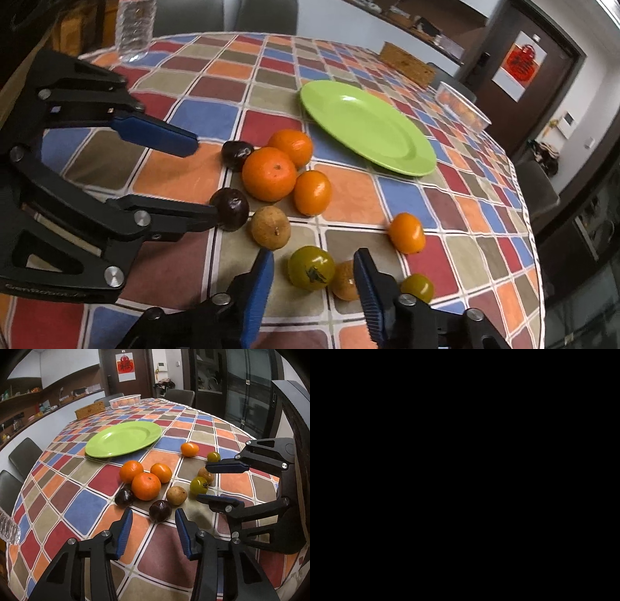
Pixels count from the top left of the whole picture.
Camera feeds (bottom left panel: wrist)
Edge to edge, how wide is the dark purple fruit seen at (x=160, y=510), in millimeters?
29 millimeters

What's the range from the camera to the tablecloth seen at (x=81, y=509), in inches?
6.6 inches

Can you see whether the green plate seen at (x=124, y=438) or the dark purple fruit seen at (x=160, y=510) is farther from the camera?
the green plate

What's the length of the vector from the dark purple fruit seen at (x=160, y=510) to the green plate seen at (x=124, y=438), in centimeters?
25.8 centimeters

